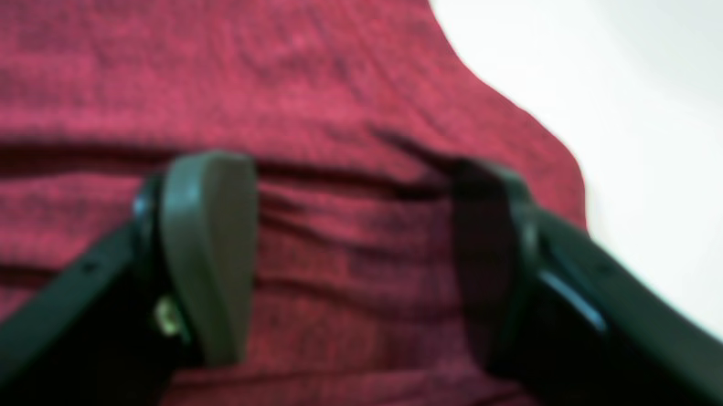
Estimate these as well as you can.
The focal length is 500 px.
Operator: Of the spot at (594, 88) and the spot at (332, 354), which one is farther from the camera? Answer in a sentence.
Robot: The spot at (594, 88) sits farther back.
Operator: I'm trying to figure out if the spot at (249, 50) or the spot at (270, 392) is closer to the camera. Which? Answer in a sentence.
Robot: The spot at (270, 392) is nearer.
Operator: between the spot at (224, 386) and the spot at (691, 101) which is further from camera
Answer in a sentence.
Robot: The more distant is the spot at (691, 101).
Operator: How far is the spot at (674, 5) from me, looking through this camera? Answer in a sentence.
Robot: I'd say 167 mm.
